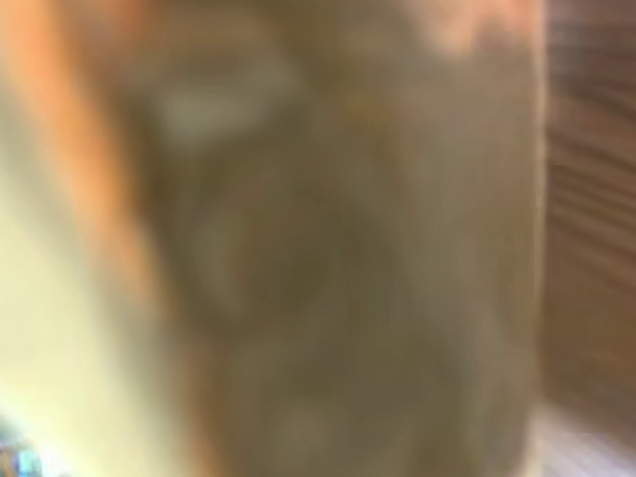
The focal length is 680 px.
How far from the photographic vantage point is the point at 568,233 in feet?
0.70

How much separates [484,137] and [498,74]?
1.9 cm

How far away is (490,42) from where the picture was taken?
0.737ft

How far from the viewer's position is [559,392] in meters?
0.22

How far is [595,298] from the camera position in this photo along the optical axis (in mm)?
208

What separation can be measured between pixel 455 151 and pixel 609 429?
0.309 feet

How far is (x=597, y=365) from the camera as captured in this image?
0.21m

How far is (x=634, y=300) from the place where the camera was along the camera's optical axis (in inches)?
7.83

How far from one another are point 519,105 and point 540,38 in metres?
0.02

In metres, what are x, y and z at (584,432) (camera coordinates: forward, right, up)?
(0.213, 0.077, -0.057)

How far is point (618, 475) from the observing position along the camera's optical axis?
0.21 metres

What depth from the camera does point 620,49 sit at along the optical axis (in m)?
0.20

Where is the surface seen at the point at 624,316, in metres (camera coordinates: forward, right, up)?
(0.201, 0.082, -0.022)
